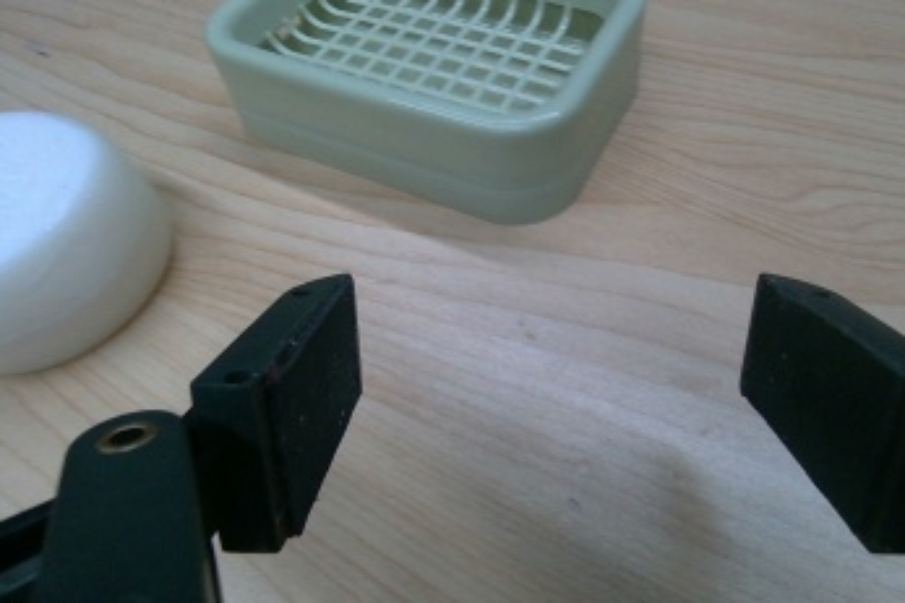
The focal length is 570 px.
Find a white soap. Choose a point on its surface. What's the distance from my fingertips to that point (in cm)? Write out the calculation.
Where the fingertips would meet: pixel (549, 322), depth ≈ 11.2 cm
White soap: pixel (45, 238), depth ≈ 12.5 cm
Forward = object depth - fingertip depth = 12.5 - 11.2 = 1.3 cm
Right of the fingertips ≈ -11.1 cm
Down from the fingertips ≈ -1.8 cm
Straight-line distance = √(forward² + right² + down²) = √(1.3² + (-11.1)² + (-1.8)²) = 11.3 cm
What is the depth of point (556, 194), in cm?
15.6
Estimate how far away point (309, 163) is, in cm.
18.0
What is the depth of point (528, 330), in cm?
14.2
